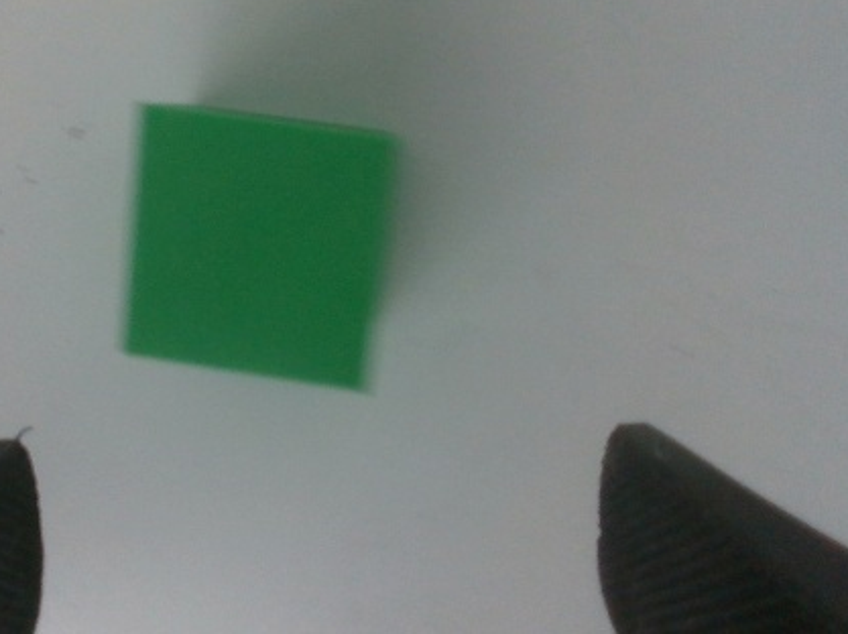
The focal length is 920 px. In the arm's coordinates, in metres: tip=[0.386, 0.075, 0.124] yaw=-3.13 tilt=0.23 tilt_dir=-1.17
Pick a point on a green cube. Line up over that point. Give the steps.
Green cube: at (261, 242)
Going straight down, the gripper lands at: (343, 353)
Error right in the image ≈ -0.016 m
Error up in the image ≈ 0.024 m
Image right, in the arm's axes = (cos(yaw), sin(yaw)) = (cos(-3.13), sin(-3.13)) = (-1.000, -0.012)
Image up, in the arm's axes = (-sin(yaw), cos(yaw)) = (0.012, -1.000)
Move = error right × image right + error up × image up = -0.016 × (-1.000, -0.012) + 0.024 × (0.012, -1.000) = (0.016, -0.024) m
Target = tip + move = (0.386, 0.075) + (0.016, -0.024) = (0.402, 0.051) m
Length of the move = √(0.016² + (-0.024)²) = 0.029 m
Lined up already (within 0.02 m)? 0.029 ≥ 0.02, so no
